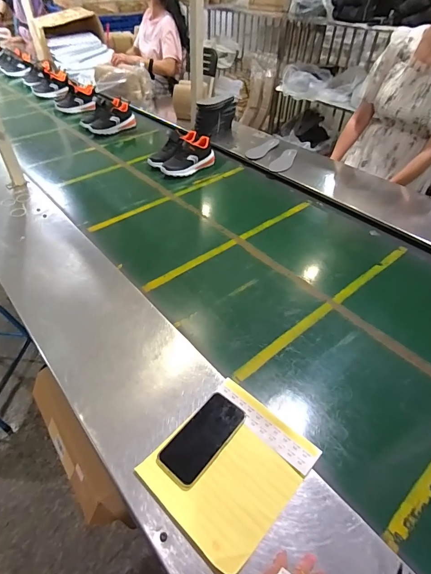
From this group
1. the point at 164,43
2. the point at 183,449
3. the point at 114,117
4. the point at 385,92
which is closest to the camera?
the point at 183,449

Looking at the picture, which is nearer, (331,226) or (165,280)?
(165,280)

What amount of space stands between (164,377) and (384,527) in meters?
0.440

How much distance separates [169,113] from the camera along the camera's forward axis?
217.5 centimetres

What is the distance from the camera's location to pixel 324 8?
84.92 inches

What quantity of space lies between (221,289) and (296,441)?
42.9cm

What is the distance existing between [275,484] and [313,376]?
246 millimetres

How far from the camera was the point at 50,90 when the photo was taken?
1.981m

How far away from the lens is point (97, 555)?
93.5cm

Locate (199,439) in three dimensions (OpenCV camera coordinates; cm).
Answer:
(-2.7, 26.6, 55.8)

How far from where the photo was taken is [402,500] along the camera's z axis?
1.751 ft

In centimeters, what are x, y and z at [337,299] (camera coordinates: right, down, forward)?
(31.1, 3.5, 86.4)

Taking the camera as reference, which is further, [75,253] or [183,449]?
[75,253]

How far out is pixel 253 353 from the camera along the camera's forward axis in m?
0.738

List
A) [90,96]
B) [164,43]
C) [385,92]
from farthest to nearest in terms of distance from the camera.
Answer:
1. [164,43]
2. [90,96]
3. [385,92]

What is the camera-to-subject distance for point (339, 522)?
1.597ft

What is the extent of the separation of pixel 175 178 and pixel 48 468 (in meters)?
1.168

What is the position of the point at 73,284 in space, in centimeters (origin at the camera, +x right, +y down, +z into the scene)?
(-36.0, -0.4, 82.0)

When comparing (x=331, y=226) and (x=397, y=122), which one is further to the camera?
(x=397, y=122)

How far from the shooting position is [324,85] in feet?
7.958

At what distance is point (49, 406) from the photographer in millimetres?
734

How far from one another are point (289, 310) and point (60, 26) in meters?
2.440

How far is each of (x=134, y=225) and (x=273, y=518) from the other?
0.887m
